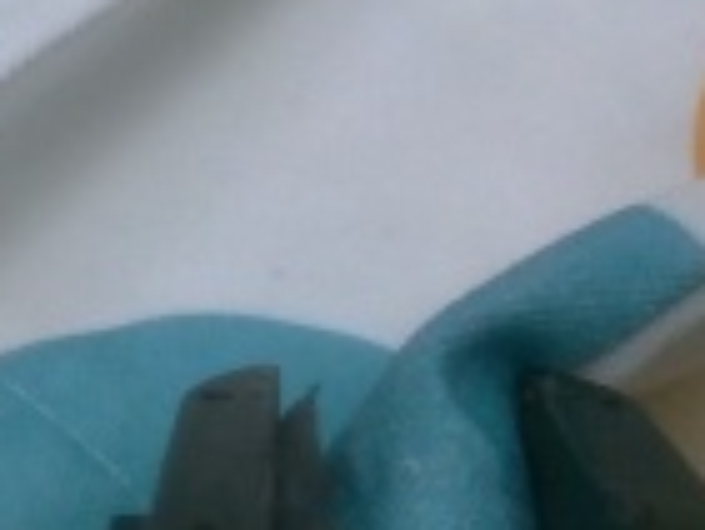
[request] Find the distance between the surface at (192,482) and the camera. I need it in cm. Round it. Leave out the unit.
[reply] 8
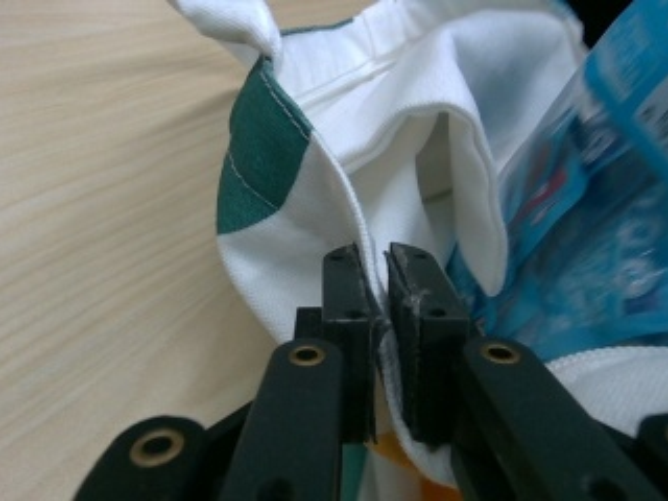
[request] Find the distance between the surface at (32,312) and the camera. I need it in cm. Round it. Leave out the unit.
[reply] 18
